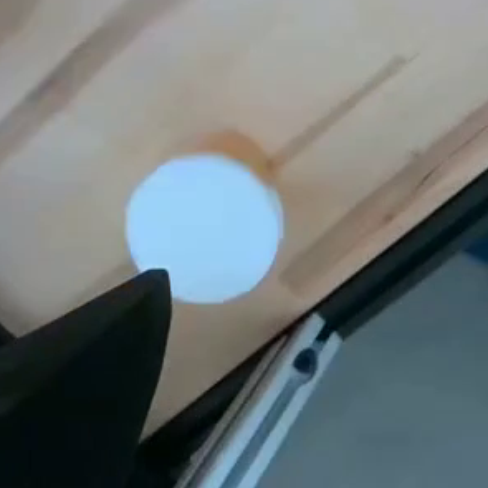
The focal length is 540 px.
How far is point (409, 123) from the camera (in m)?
0.217
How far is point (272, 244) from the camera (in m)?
0.155
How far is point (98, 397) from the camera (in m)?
0.075
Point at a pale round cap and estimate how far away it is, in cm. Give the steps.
Position in the image: (204, 210)
Edge pixels: (144, 178), (264, 275)
Size in pixels = sqrt((264 - 144)^2 + (275 - 178)^2) = 154 px
True size ≈ 4.4 cm
Distance from the camera = focal length * true size / size in pixels = 540 * 4.4 / 154 = 15.4 cm
